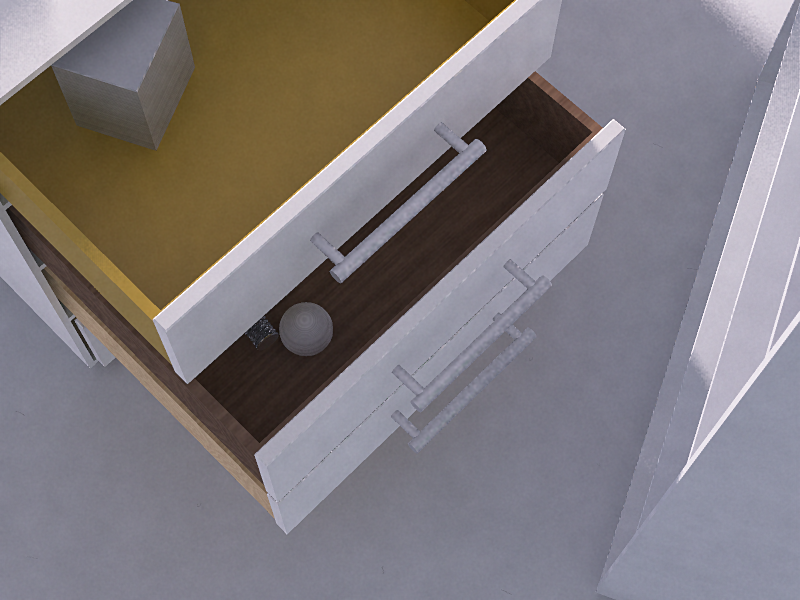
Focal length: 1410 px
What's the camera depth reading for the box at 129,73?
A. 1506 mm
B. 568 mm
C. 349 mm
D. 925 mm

D

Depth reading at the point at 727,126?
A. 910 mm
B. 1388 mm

B

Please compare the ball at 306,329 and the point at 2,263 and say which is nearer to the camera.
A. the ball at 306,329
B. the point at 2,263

A

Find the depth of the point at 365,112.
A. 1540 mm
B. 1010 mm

B

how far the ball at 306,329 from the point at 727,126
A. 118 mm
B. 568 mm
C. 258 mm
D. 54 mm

B

